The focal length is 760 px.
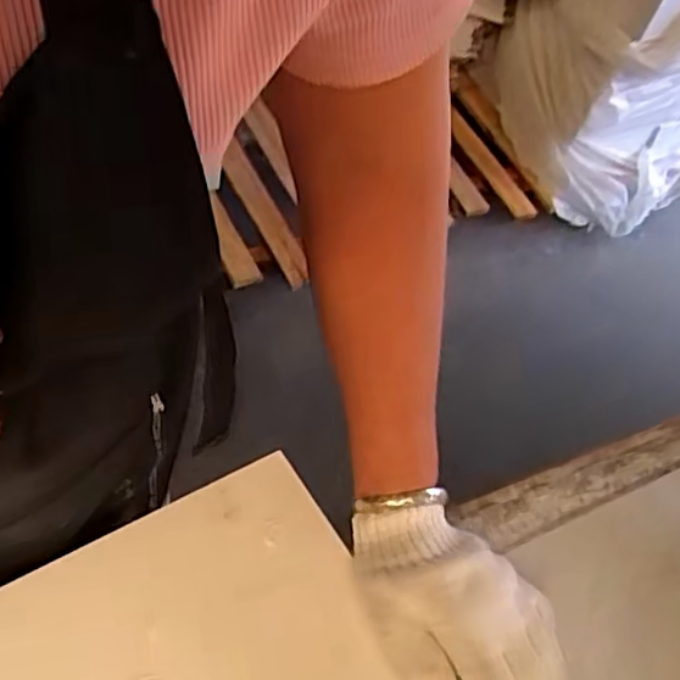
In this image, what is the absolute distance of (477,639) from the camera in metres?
0.404

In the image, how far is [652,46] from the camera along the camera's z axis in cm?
162.8

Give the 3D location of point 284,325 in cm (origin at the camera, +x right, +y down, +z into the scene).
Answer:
(-5.3, -0.9, 71.0)

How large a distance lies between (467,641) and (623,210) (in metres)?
1.671

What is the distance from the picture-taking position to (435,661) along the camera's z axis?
0.411m

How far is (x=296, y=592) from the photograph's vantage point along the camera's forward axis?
17.25 inches

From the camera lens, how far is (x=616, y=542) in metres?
0.518

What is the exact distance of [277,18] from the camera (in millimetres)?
249

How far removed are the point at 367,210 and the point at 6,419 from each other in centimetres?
20.4

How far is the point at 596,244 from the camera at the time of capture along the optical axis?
191.8cm

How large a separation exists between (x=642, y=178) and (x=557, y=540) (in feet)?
5.235

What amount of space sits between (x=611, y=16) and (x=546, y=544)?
1452 mm

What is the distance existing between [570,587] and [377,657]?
149 mm

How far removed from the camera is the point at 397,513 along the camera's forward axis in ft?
1.449

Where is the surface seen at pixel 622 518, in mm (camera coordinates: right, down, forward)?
(190, 124, 527)

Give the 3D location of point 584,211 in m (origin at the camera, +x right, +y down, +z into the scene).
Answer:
(0.554, -0.281, 1.869)

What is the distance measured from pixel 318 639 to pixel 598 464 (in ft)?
0.859

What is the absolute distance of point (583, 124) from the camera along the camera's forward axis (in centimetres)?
180.3
